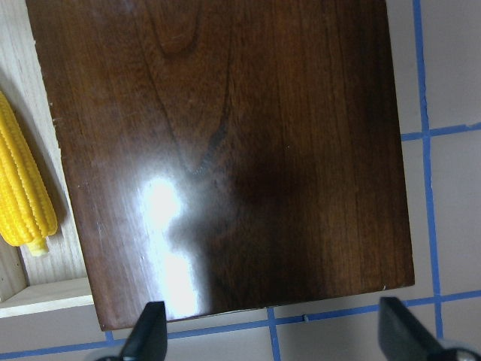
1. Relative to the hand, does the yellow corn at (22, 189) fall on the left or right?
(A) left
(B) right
(A) left
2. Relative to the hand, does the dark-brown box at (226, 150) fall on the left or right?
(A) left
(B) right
(A) left
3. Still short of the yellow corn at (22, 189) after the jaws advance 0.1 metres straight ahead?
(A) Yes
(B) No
(A) Yes
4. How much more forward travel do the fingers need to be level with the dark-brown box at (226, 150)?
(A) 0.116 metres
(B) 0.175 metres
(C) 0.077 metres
(A) 0.116 metres
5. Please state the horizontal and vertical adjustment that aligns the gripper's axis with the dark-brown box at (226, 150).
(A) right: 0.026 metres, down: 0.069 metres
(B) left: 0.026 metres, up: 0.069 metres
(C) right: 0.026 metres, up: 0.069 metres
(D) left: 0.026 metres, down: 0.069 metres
(B) left: 0.026 metres, up: 0.069 metres
